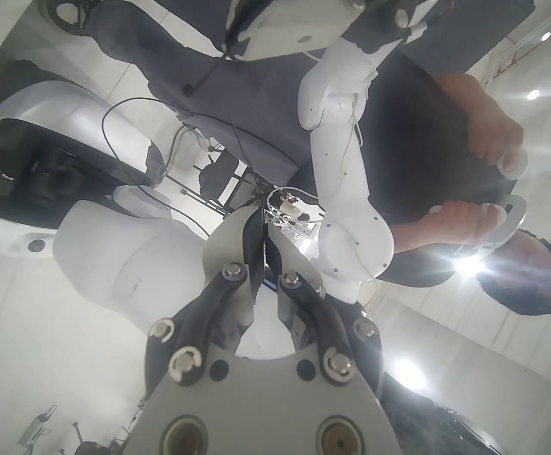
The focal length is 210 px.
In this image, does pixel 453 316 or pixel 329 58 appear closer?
pixel 329 58

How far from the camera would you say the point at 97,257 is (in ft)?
1.158

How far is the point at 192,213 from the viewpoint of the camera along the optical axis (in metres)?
2.023

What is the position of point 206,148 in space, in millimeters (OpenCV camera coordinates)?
(-548, -710, 1827)

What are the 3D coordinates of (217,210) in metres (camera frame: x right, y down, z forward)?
(-0.431, -0.150, 1.778)

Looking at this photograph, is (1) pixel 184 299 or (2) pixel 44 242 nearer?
(1) pixel 184 299

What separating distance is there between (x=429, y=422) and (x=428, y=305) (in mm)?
5223

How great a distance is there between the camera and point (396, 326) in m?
4.258

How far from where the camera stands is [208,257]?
0.307 feet

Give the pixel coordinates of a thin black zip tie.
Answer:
[241,150]

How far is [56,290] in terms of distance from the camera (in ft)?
3.649

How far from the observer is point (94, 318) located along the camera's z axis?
1506 millimetres

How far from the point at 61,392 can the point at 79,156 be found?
82.28 inches

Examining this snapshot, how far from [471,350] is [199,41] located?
6302 mm

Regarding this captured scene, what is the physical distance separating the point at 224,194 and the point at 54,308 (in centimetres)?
138.8

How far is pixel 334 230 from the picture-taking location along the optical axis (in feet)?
1.067

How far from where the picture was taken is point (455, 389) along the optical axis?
3.491 metres

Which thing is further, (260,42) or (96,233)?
(96,233)
